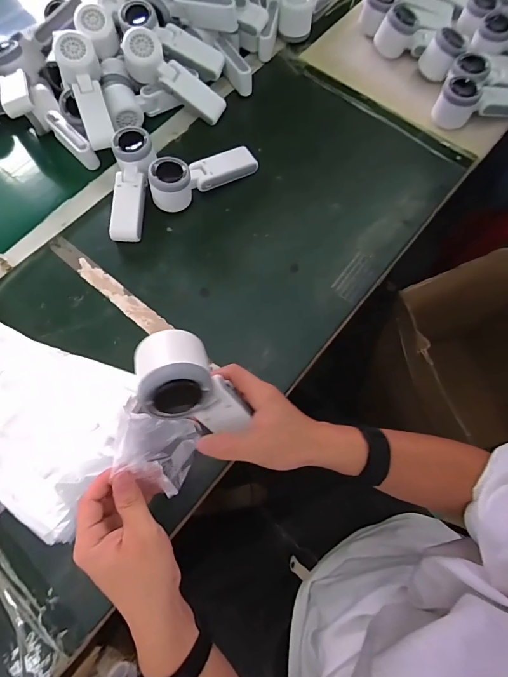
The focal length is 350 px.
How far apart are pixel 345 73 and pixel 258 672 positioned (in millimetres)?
971

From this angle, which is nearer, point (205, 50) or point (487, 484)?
point (487, 484)

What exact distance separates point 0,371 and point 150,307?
0.612ft

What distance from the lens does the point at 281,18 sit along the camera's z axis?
0.637 meters

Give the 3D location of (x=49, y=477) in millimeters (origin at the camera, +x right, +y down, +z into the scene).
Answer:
(-213, 144, 369)

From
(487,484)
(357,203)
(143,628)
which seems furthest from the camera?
(357,203)

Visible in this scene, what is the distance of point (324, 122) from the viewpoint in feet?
2.046

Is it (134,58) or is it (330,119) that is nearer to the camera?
(134,58)

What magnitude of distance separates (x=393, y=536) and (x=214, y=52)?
79.3 cm

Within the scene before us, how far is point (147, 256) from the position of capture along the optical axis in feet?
1.674

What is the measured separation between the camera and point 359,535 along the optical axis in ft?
1.638

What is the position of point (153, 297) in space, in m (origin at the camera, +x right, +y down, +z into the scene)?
(-0.139, -0.056, 0.488)

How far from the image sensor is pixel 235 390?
0.330m

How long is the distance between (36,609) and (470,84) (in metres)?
0.890

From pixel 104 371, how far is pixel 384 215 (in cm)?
43.9

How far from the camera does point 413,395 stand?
0.696 metres

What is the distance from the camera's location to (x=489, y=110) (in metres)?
0.555

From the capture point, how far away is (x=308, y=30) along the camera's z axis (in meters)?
0.636

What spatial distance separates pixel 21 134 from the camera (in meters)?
0.629

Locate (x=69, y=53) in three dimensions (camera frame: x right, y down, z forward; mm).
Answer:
(-268, -414, 515)

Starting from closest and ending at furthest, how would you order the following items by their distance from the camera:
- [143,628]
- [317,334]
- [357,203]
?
[143,628] → [317,334] → [357,203]

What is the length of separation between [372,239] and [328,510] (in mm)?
446

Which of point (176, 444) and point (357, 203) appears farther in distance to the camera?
point (357, 203)
